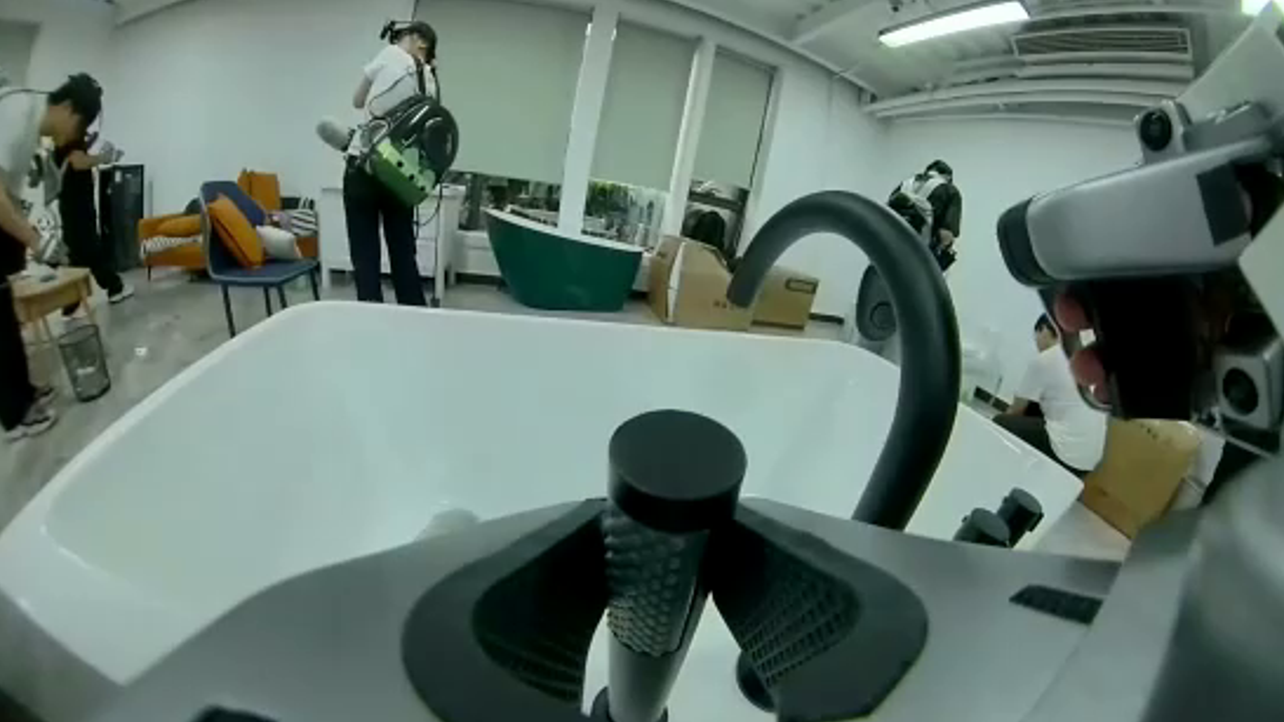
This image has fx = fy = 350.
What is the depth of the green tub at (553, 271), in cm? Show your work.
Actual size ~ 100.5 cm
Edge pixels: (494, 252), (632, 290)
Apparent size = sqrt((632 - 494)**2 + (290 - 252)**2) = 143 px
Depth = focal length * actual size / apparent size = 350 * 100.5 / 143 = 246.0 cm
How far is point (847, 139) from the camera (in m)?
3.23
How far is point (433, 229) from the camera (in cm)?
214.5
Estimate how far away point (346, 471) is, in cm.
57.9
